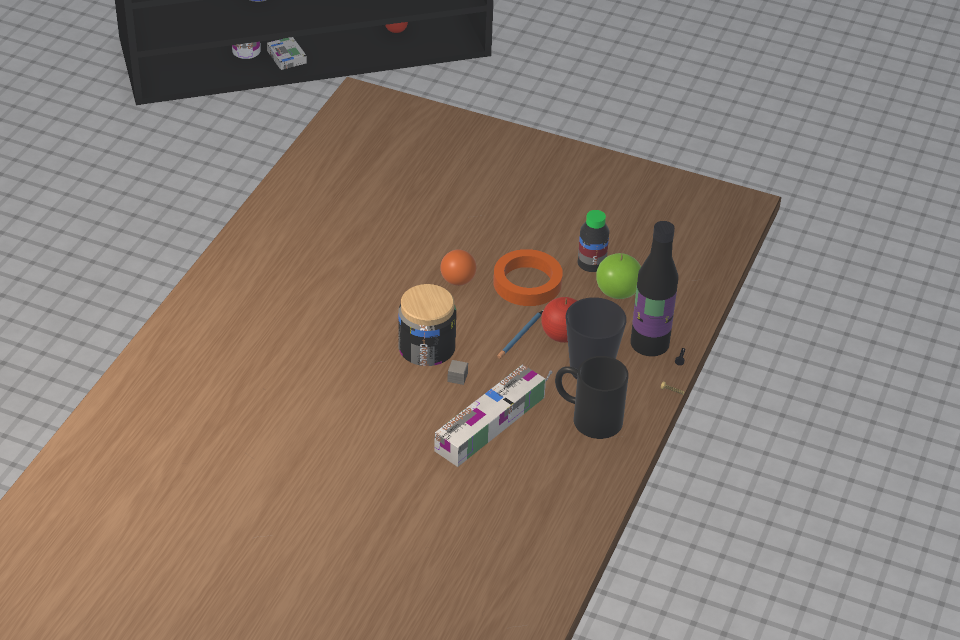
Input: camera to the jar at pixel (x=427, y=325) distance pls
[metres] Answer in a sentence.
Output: The scene depth at the jar at pixel (x=427, y=325) is 2.80 metres.
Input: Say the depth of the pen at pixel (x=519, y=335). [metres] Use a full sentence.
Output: The camera's distance to the pen at pixel (x=519, y=335) comes out to 2.90 metres.
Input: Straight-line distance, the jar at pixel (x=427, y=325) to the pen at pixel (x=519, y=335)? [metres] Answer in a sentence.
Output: The actual distance between the jar at pixel (x=427, y=325) and the pen at pixel (x=519, y=335) is close to 0.17 metres.
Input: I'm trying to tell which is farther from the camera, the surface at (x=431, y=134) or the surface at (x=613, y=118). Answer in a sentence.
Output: Of the surface at (x=431, y=134) and the surface at (x=613, y=118), the camera is farther from the surface at (x=613, y=118).
